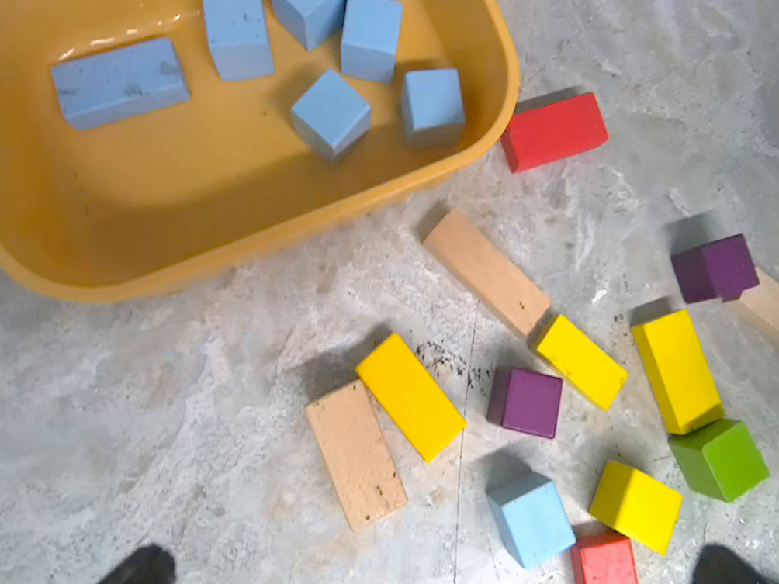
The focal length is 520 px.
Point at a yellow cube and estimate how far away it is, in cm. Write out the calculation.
Position in the image: (634, 506)
Edge pixels: (623, 534), (652, 478)
Size in pixels = sqrt((652 - 623)^2 + (534 - 478)^2) = 63 px
Real size ≈ 3.0 cm
Distance = focal length * real size / size in pixels = 520 * 3.0 / 63 = 24.8 cm
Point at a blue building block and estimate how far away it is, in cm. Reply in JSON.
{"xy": [122, 82], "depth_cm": 27.3}
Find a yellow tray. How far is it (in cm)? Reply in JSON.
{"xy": [111, 212], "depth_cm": 27.6}
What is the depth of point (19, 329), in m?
0.262
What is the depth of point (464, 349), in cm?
29.5
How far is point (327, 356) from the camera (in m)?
0.283
